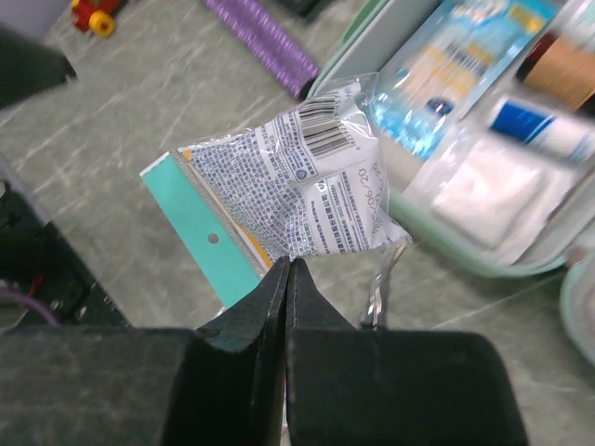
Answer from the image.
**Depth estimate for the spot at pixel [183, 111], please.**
Approx. 441mm

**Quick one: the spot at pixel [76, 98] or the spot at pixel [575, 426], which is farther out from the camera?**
The spot at pixel [76, 98]

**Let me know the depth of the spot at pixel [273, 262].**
Approx. 149mm

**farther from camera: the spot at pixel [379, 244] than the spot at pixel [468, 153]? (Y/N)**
N

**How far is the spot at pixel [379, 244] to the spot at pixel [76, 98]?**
Approx. 527mm

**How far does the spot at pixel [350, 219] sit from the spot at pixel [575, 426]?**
Approx. 300mm

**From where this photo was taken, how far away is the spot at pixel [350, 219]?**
Approx. 129mm

